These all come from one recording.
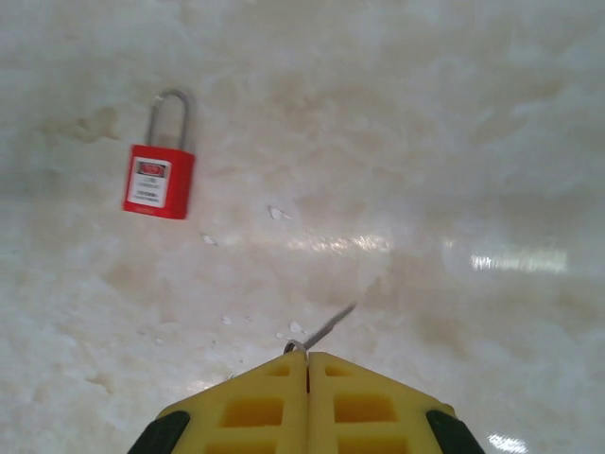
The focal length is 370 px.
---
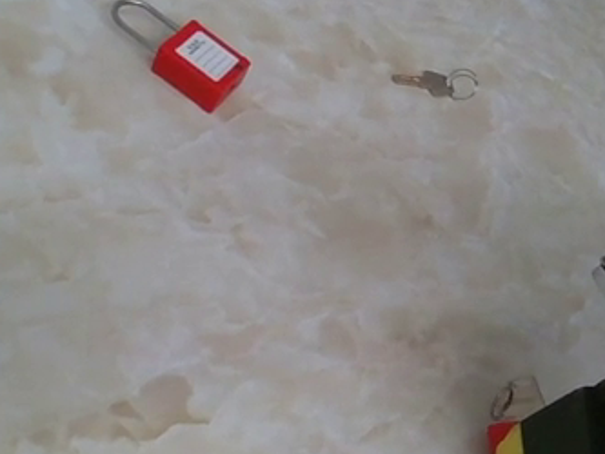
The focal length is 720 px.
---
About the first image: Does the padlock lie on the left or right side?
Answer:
left
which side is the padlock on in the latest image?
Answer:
left
